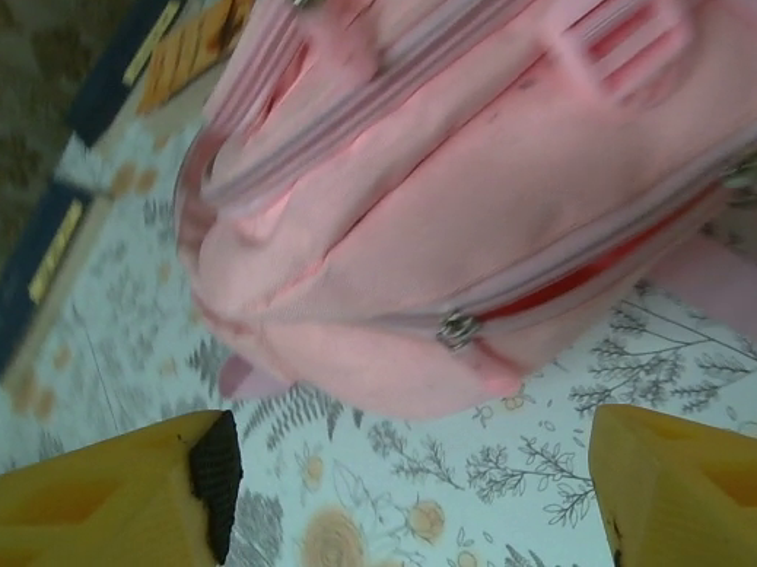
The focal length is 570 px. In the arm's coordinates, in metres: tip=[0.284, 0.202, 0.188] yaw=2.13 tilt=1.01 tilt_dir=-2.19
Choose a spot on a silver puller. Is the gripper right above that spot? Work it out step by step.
Silver puller: pixel (457, 331)
Where the gripper would land: (641, 466)
Gap right in the picture ≈ -0.027 m
Gap up in the picture ≈ 0.037 m
Picture right, in the arm's axes = (cos(yaw), sin(yaw)) = (cos(2.13), sin(2.13)) = (-0.531, 0.848)
Picture up, in the arm's axes = (-sin(yaw), cos(yaw)) = (-0.848, -0.531)
Move = gap right × picture right + gap up × picture up = -0.027 × (-0.531, 0.848) + 0.037 × (-0.848, -0.531) = (-0.017, -0.043) m
New position = tip + move = (0.284, 0.202) + (-0.017, -0.043) = (0.267, 0.159) m
Distance to move = √((-0.017)² + (-0.043)²) = 0.046 m
Lined up (within 0.02 m)? 0.046 ≥ 0.02, so no
